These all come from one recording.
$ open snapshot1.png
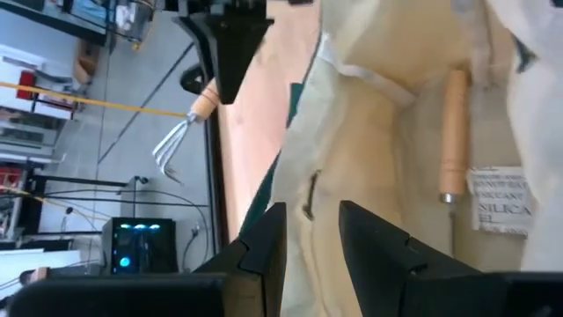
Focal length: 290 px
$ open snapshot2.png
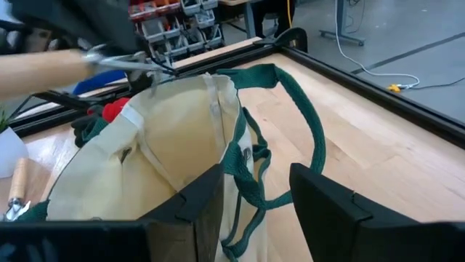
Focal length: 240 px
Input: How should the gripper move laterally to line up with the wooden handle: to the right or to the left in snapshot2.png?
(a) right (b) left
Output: b
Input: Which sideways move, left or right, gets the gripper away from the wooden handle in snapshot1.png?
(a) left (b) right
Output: a
